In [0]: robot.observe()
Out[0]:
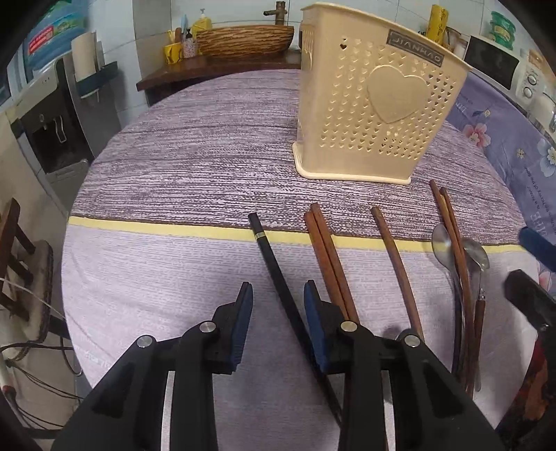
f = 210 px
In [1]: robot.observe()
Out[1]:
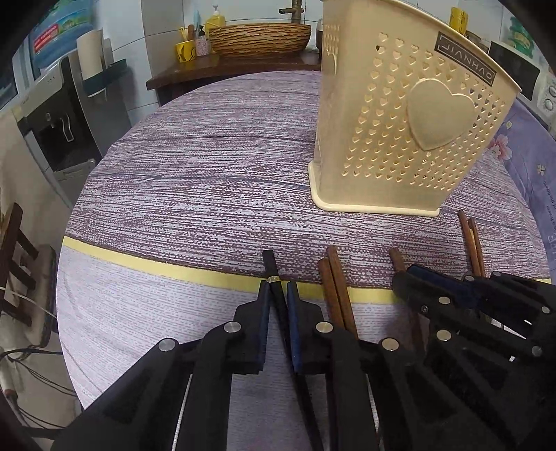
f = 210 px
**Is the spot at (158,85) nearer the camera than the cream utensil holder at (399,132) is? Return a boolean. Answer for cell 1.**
False

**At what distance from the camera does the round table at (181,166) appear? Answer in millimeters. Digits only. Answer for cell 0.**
190

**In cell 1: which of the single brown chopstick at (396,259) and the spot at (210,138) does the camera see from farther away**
spot at (210,138)

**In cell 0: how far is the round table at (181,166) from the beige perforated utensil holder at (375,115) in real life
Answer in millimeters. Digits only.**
182

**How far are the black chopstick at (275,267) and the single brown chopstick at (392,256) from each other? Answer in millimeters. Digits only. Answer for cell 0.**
91

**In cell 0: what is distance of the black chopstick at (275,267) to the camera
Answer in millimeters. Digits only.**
139

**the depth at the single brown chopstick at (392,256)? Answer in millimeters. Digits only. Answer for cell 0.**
147

